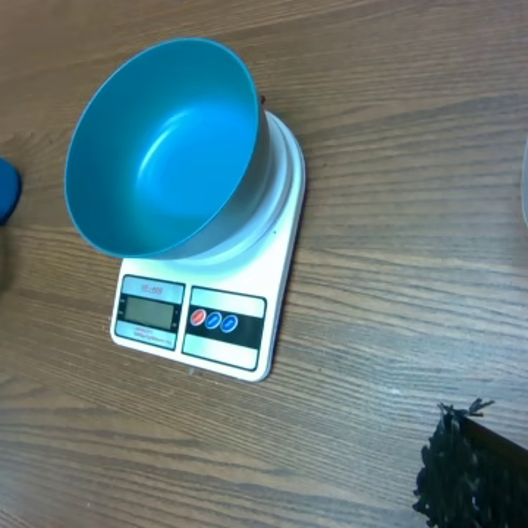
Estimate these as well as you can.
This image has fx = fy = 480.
Which vertical line of a 3x3 composition grid lies closer to the glossy blue bowl at (166,175): right or left? Answer in JSON.
Answer: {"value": "left"}
For the part of the glossy blue bowl at (166,175) to be deleted by the crop, which half of the frame should be trimmed off, right or left? Answer in JSON.
Answer: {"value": "left"}
